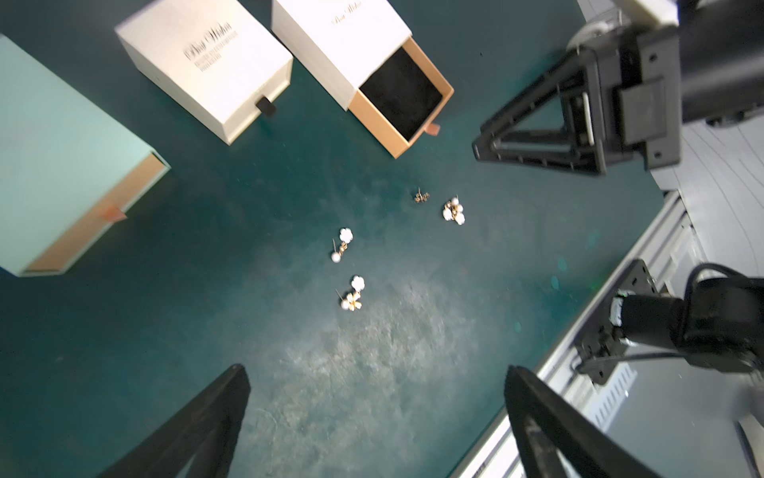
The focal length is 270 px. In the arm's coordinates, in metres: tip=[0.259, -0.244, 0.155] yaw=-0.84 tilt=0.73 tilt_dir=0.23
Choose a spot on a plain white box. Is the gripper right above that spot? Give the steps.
Plain white box: pixel (343, 37)
Spot straight below the gripper: (312, 324)
Offset right in the picture ≈ 0.012 m
Offset up in the picture ≈ 0.224 m
Picture right, in the arm's axes = (cos(yaw), sin(yaw)) = (cos(-0.84), sin(-0.84)) = (0.667, -0.745)
Picture up, in the arm's axes = (-sin(yaw), cos(yaw)) = (0.745, 0.667)
Move = offset right × picture right + offset up × picture up = 0.012 × (0.667, -0.745) + 0.224 × (0.745, 0.667) = (0.175, 0.140) m
Goal = tip + move = (0.259, -0.244) + (0.175, 0.140) = (0.434, -0.104) m
Length of the move = √(0.175² + 0.140²) = 0.224 m
Lined up (within 0.02 m)? 0.224 ≥ 0.02, so no
